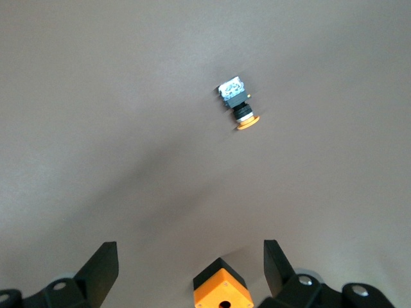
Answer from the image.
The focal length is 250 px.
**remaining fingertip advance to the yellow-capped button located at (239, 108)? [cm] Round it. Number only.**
23

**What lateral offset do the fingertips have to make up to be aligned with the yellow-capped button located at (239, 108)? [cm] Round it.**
right 6

